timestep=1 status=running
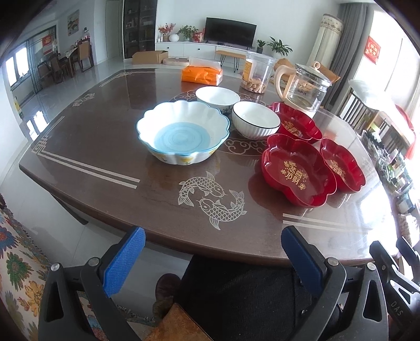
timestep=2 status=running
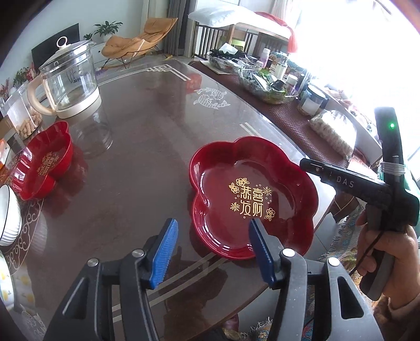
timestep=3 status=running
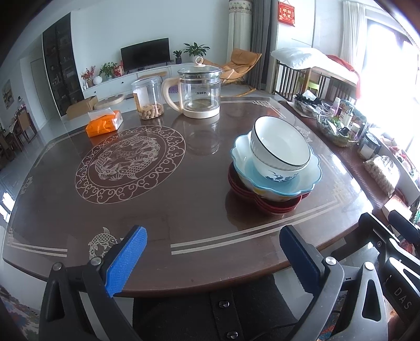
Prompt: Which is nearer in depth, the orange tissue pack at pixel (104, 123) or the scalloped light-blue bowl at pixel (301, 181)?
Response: the scalloped light-blue bowl

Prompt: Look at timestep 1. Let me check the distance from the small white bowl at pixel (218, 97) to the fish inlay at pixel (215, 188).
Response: 27.1 centimetres

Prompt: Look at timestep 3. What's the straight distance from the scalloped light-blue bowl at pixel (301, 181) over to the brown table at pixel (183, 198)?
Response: 23.0 centimetres

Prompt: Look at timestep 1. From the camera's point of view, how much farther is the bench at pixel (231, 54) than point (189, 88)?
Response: 152.0 centimetres

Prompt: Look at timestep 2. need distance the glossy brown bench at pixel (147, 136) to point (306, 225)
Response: 28.4 centimetres

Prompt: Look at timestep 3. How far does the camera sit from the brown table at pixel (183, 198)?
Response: 32.2 centimetres

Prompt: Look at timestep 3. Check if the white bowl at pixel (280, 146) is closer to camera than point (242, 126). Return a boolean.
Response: true

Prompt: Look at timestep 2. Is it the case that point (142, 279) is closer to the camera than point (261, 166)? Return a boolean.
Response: true

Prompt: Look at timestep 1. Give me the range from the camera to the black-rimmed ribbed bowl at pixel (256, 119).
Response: 35.9 centimetres

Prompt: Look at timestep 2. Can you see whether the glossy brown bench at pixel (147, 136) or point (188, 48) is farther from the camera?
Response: point (188, 48)

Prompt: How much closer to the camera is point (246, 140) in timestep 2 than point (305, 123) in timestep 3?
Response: 48.6 centimetres

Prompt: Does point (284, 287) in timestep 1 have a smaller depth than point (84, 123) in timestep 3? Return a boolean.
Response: true

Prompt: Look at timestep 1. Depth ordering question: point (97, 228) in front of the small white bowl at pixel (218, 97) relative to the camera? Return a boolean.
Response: false

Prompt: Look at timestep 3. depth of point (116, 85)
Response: 210.8 centimetres

